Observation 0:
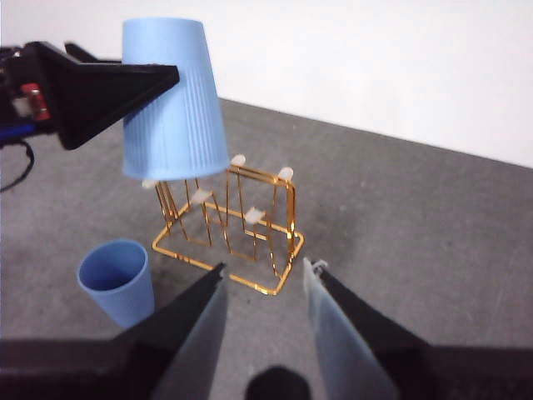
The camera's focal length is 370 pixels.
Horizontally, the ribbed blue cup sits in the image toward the left.
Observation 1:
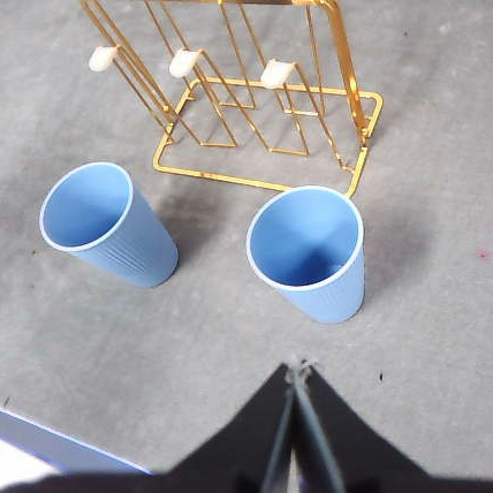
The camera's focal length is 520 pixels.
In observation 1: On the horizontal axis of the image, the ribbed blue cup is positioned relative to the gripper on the left.
